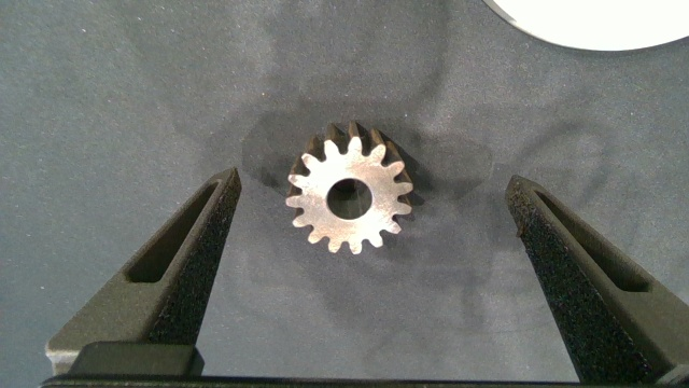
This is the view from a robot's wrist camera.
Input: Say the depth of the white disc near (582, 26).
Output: 4.5 inches
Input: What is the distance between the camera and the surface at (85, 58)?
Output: 4.7 inches
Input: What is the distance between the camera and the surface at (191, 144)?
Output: 5.2 inches
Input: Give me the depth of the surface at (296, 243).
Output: 5.9 inches
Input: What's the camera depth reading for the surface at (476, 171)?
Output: 5.5 inches
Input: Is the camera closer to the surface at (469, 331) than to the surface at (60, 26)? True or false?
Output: False
